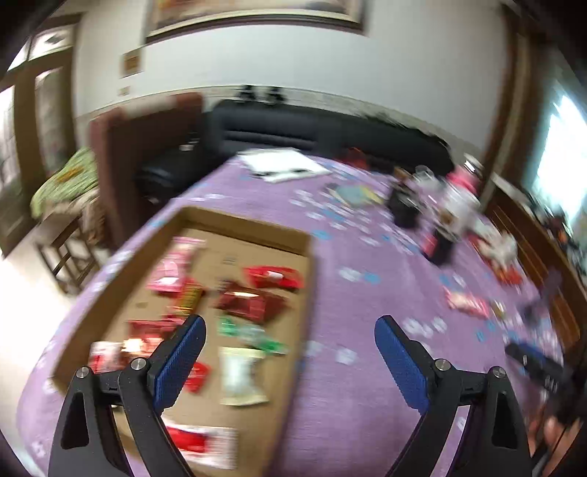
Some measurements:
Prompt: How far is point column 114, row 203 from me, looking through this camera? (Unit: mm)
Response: 955 millimetres

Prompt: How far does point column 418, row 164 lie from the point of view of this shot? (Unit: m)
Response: 1.271 metres

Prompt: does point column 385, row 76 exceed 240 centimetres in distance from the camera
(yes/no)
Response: no

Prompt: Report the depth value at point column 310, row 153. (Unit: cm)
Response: 132.6 centimetres

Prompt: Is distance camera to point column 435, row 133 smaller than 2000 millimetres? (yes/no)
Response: yes

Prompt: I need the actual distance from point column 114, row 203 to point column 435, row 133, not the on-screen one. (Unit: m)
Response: 2.223 metres

